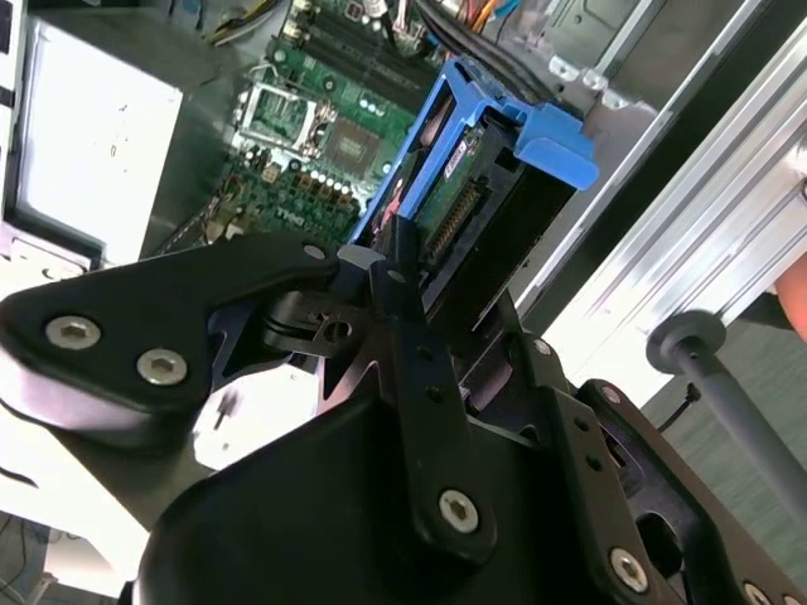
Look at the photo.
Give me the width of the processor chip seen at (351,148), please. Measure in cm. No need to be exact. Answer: 4 cm
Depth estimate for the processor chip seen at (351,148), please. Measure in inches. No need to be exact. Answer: 17 in
